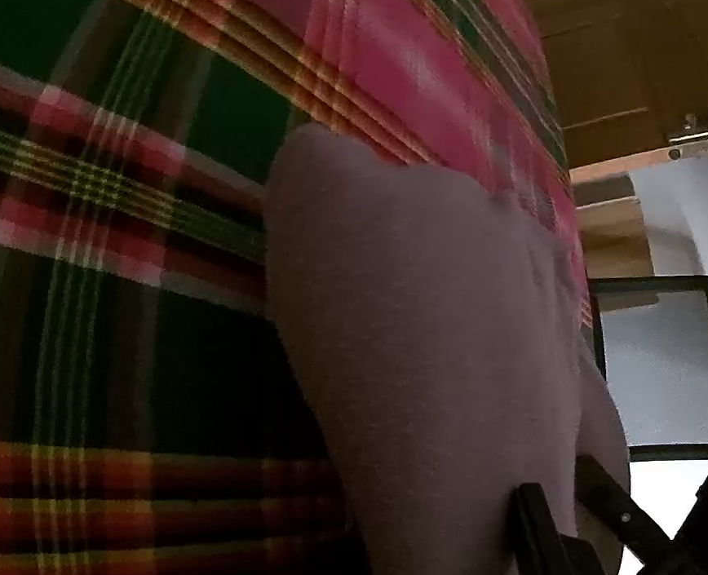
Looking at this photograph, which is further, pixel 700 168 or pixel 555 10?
pixel 555 10

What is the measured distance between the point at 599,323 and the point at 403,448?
1.09 metres

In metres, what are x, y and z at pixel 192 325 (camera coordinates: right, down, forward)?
(-0.039, 0.008, 0.116)

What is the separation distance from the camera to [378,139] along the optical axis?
207 millimetres

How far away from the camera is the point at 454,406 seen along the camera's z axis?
10.9 centimetres

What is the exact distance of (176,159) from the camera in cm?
12.2

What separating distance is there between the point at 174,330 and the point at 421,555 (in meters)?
0.07

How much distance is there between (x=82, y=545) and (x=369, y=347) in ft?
0.24

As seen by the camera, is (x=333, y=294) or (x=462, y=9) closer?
(x=333, y=294)

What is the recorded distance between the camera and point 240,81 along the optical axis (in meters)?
0.15

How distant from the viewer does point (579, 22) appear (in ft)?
4.15

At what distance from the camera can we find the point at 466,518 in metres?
0.10

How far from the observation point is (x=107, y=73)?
0.11 meters

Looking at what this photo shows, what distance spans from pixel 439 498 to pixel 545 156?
40.6 centimetres

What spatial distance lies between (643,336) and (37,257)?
116.4 cm

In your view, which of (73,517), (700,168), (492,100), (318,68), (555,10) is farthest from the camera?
(555,10)

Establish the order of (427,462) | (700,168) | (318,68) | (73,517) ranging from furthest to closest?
1. (700,168)
2. (318,68)
3. (427,462)
4. (73,517)

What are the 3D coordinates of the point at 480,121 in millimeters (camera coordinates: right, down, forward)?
(78, -111, 311)

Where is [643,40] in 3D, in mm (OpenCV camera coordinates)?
(715, -699, 1052)

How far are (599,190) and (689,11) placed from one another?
627 millimetres

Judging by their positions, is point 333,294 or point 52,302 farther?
point 333,294

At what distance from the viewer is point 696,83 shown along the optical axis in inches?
34.36

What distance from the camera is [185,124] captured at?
127mm
